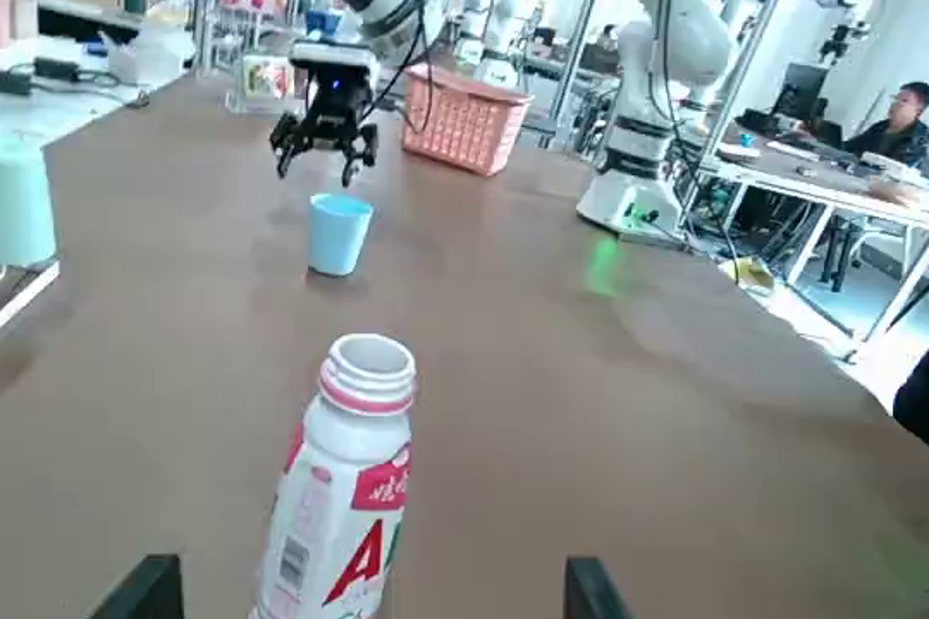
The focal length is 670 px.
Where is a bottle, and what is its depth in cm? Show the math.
Location: (339, 521)
Edge pixels: (274, 502), (399, 533)
Size in the image = √((399 - 274)² + (533 - 502)²) = 129 px
Physical size ≈ 5.9 cm
Distance from the camera = focal length · physical size / size in the image = 670 · 5.9 / 129 = 30.6 cm
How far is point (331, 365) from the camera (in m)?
0.277
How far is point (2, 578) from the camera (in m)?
0.368
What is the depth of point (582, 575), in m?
0.140
